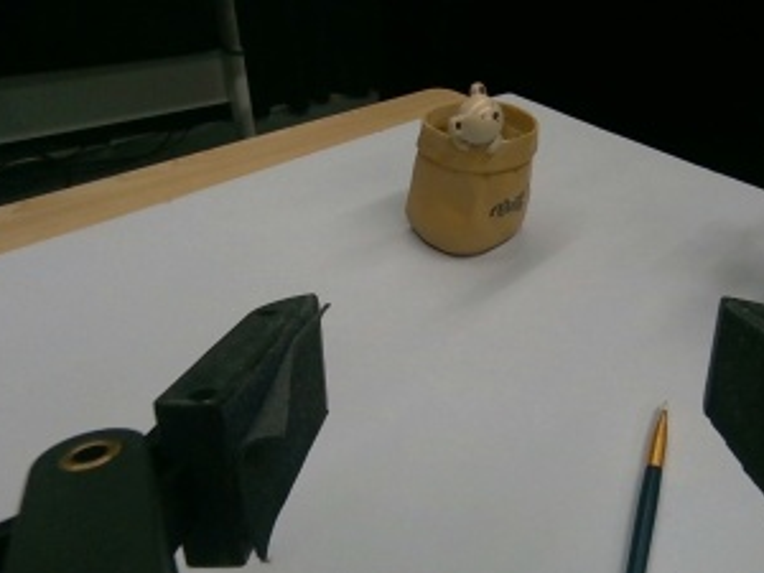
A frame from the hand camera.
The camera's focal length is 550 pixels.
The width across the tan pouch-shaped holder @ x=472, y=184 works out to 7.6 centimetres.
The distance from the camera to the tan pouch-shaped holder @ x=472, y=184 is 33.6 centimetres.
